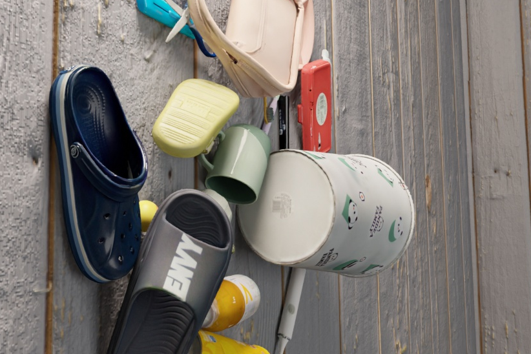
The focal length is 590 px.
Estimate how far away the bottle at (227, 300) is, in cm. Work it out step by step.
Opposite edges: (243, 274), (216, 332)
Actual size parallel to the image plane ≈ 9.0 cm
Apparent size = √((243 − 216)² + (332 − 274)²) = 64 px
Depth = focal length × actual size / apparent size = 590 × 9.0 / 64 = 83.0 cm
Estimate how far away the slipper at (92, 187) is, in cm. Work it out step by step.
Opposite edges: (88, 65), (118, 279)
Actual size parallel to the image plane ≈ 24.9 cm
Apparent size = √((118 − 88)² + (279 − 65)²) = 216 px
Depth = focal length × actual size / apparent size = 590 × 24.9 / 216 = 68.0 cm
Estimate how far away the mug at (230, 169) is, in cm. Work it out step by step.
Opposite edges: (237, 124), (237, 204)
Actual size parallel to the image plane ≈ 12.5 cm
Apparent size = 204 − 124 = 80 px
Depth = focal length × actual size / apparent size = 590 × 12.5 / 80 = 92.2 cm
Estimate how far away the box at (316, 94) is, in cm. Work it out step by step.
Opposite edges: (322, 50), (322, 152)
Actual size parallel to the image plane ≈ 21.0 cm
Apparent size = 152 − 50 = 102 px
Depth = focal length × actual size / apparent size = 590 × 21.0 / 102 = 121.5 cm
